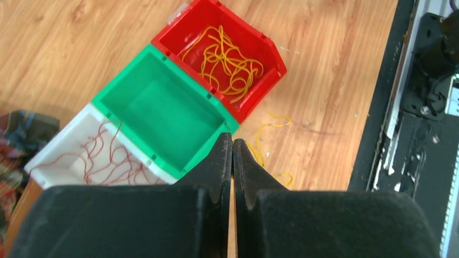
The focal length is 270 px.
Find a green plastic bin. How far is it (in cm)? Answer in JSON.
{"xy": [174, 118], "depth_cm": 45.7}
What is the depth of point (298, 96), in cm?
47.1
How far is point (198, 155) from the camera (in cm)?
40.2
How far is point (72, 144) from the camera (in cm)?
39.4
